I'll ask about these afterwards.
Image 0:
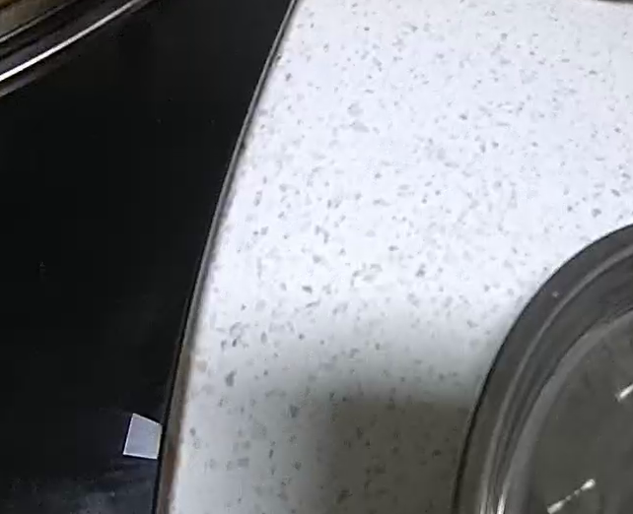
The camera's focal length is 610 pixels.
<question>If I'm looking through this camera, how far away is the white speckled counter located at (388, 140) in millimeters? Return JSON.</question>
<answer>{"estimate_mm": 189}</answer>
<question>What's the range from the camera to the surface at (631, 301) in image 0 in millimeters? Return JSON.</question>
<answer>{"estimate_mm": 154}</answer>
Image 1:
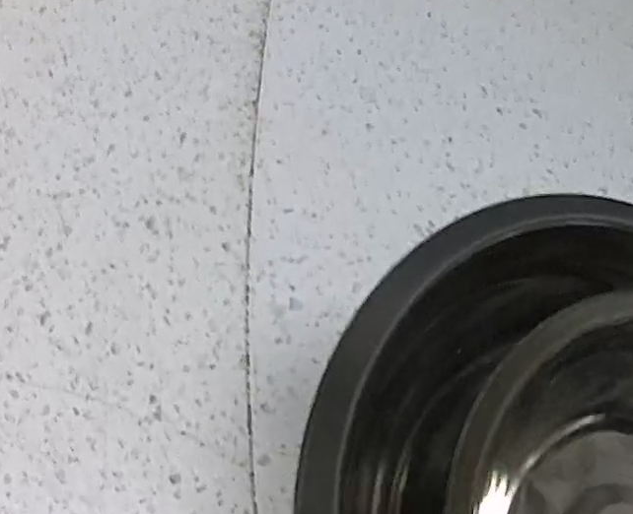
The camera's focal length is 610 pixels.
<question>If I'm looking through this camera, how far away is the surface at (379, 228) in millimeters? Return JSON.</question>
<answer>{"estimate_mm": 209}</answer>
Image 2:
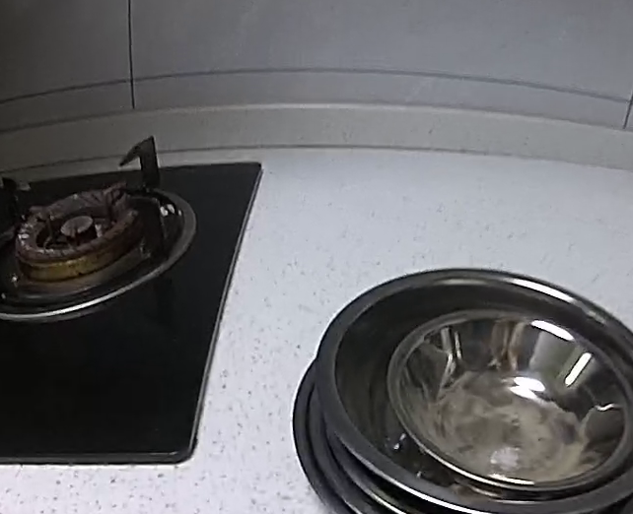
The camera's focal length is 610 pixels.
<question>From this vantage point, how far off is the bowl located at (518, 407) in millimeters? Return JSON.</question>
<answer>{"estimate_mm": 325}</answer>
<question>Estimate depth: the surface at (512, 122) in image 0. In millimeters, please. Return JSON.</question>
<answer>{"estimate_mm": 196}</answer>
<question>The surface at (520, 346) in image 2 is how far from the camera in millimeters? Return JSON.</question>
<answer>{"estimate_mm": 345}</answer>
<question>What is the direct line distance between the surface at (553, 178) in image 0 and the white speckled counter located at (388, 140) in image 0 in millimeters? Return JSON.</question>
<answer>{"estimate_mm": 54}</answer>
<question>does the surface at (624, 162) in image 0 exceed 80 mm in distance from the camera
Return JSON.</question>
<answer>{"estimate": true}</answer>
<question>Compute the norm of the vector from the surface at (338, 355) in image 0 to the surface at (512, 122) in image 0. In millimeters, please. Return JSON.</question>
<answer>{"estimate_mm": 102}</answer>
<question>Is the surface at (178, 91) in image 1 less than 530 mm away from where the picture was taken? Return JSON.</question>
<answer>{"estimate": true}</answer>
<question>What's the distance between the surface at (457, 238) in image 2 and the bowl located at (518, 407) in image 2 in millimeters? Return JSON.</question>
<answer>{"estimate_mm": 224}</answer>
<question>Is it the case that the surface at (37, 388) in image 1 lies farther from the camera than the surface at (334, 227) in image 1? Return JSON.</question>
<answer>{"estimate": false}</answer>
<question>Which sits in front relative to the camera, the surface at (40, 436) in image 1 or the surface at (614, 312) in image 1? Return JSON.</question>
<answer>{"estimate": "surface at (614, 312) in image 1"}</answer>
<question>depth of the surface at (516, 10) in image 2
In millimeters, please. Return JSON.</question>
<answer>{"estimate_mm": 627}</answer>
